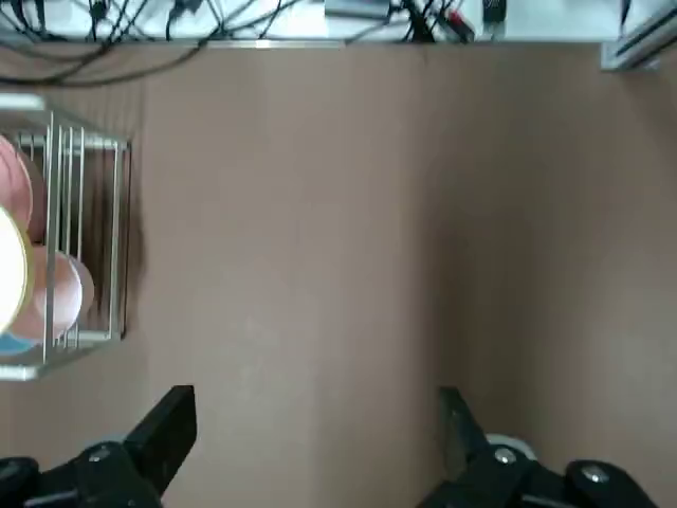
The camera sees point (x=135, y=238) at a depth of 63 centimetres.
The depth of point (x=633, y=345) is 61 centimetres.
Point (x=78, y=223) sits 60 centimetres from the camera.
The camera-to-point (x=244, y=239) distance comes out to 63 centimetres.
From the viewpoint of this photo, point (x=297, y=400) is 62 centimetres away.
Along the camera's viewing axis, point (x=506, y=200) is 62 centimetres out.
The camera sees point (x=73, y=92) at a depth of 63 centimetres.
